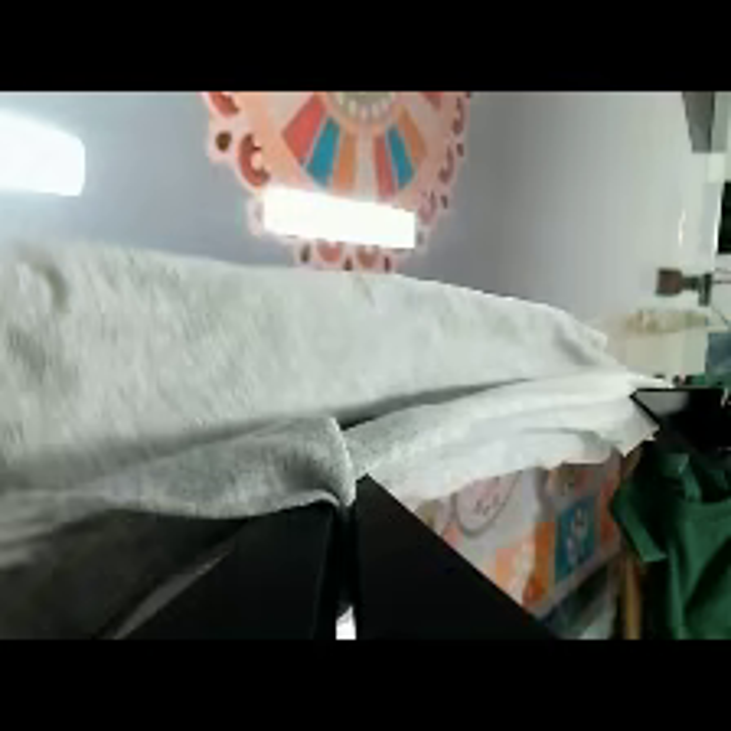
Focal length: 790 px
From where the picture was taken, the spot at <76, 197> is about 28cm away.
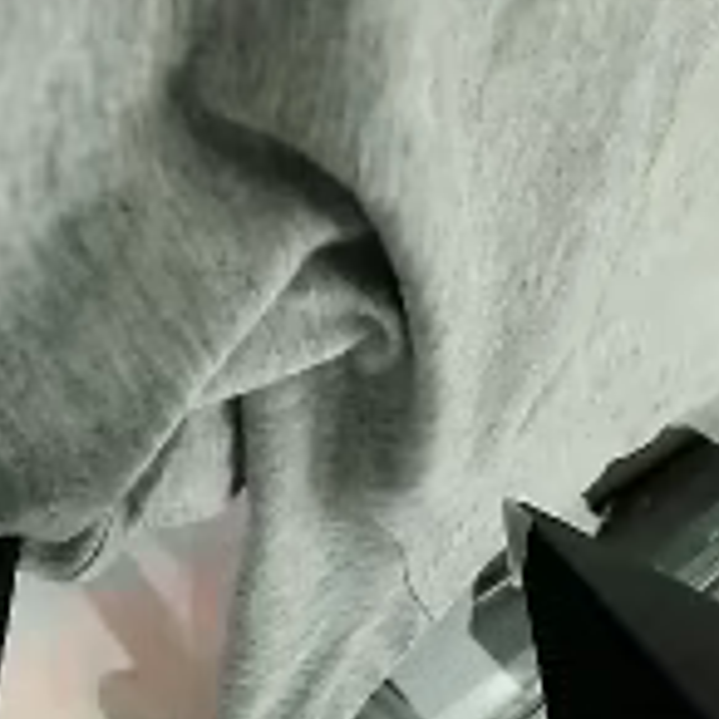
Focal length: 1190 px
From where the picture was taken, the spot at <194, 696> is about 34cm away.
